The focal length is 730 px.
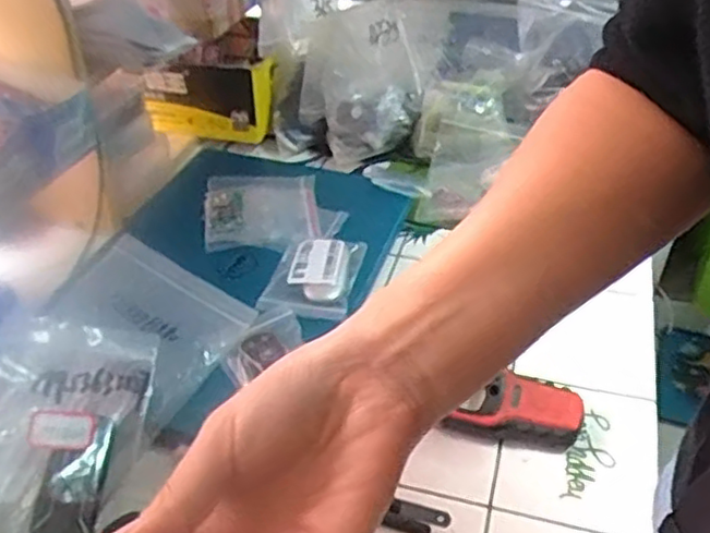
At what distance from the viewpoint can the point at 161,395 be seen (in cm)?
48.6

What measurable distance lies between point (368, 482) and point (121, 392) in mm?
278

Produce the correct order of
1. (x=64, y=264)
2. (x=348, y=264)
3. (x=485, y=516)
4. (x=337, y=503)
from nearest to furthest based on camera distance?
(x=337, y=503) < (x=485, y=516) < (x=348, y=264) < (x=64, y=264)

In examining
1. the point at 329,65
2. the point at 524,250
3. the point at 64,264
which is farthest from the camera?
the point at 329,65

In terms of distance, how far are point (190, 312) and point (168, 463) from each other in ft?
0.35

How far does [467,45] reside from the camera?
0.80 metres

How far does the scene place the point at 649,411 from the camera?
52.1cm

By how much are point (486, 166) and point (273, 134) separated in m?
0.23

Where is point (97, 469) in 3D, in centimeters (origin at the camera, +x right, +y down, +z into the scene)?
(-15.6, 12.3, 44.2)

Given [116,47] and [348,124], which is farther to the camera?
[348,124]

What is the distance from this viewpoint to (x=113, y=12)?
22.65 inches

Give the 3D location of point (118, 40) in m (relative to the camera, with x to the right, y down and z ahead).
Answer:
(-0.193, -0.185, 0.599)

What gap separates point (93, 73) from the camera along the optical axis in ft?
2.01

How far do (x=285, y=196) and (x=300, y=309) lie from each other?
0.499 feet

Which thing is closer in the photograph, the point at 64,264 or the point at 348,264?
the point at 348,264

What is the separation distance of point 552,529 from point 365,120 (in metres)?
0.46

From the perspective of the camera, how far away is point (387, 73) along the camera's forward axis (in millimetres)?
776

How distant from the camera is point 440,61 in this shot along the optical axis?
2.606 feet

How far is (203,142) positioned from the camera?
79.9 centimetres

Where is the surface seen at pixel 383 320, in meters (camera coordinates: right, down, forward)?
(0.011, 0.021, 0.273)

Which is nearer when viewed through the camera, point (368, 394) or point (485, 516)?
point (368, 394)

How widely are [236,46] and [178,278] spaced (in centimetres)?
35.9

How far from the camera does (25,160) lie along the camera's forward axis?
53.1cm
